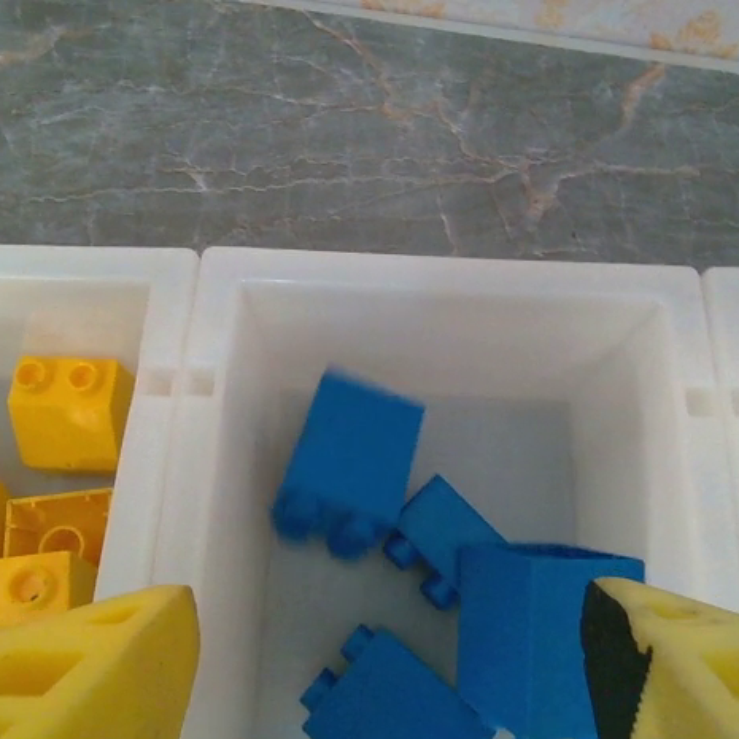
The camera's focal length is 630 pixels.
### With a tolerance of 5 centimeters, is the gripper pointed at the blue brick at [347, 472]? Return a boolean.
true

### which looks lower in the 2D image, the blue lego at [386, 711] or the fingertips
the blue lego at [386, 711]

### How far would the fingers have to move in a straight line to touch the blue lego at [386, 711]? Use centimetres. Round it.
approximately 8 centimeters

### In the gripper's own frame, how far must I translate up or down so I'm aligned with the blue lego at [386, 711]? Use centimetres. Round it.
down by 7 centimeters

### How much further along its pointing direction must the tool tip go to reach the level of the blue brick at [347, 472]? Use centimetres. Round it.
approximately 7 centimeters

